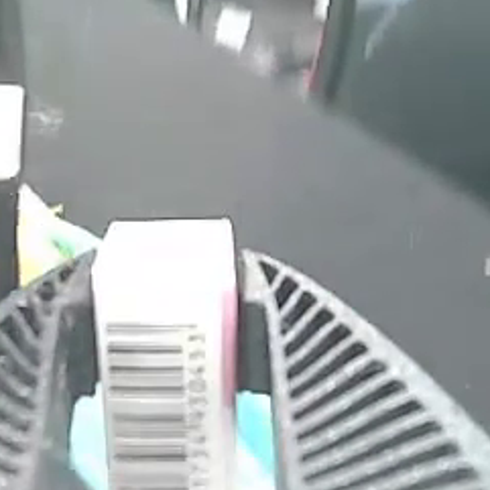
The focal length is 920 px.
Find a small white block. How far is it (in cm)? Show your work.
Position in the image: (167, 395)
Endpoints: (104, 416), (234, 416)
Apparent span = 234 − 104 = 130 px
Physical span ≈ 1.7 cm
Depth = focal length × physical span ÷ apparent span = 920 × 1.7 ÷ 130 = 12.0 cm
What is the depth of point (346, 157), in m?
0.558
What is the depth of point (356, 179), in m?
0.538
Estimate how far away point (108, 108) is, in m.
0.568
